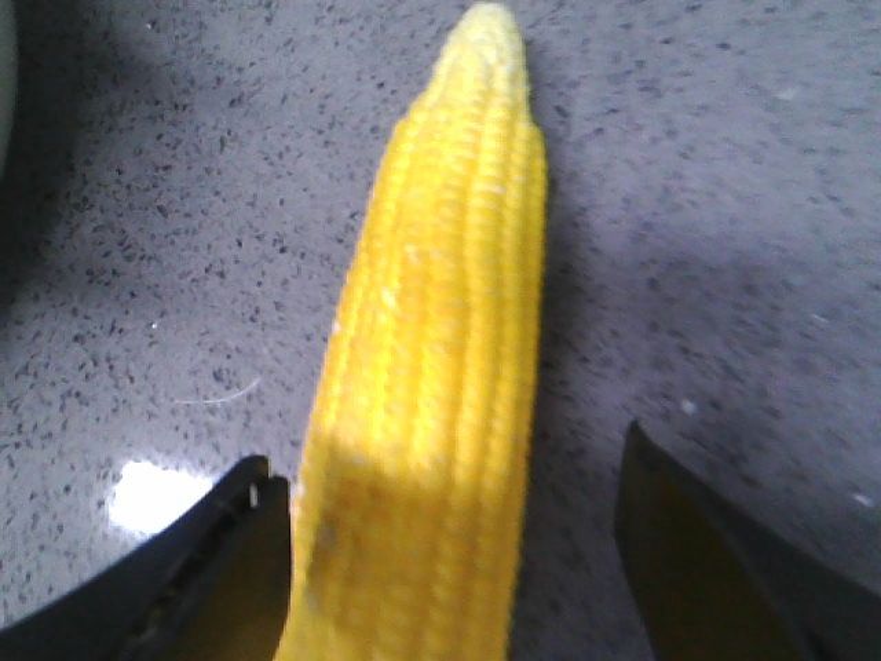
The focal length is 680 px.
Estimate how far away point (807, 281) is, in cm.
17.9
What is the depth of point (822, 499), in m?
0.168
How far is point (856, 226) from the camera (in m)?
0.181
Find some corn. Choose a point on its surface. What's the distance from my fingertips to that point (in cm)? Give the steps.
Where the fingertips would meet: pixel (453, 500), depth ≈ 11.7 cm
Corn: pixel (434, 400), depth ≈ 13.5 cm
Forward = object depth - fingertip depth = 13.5 - 11.7 = 1.8 cm
Right of the fingertips ≈ -0.3 cm
Down from the fingertips ≈ -1.5 cm
Total distance = sqrt(forward^2 + right^2 + down^2) = sqrt(1.8^2 + (-0.3)^2 + (-1.5)^2) = 2.4 cm
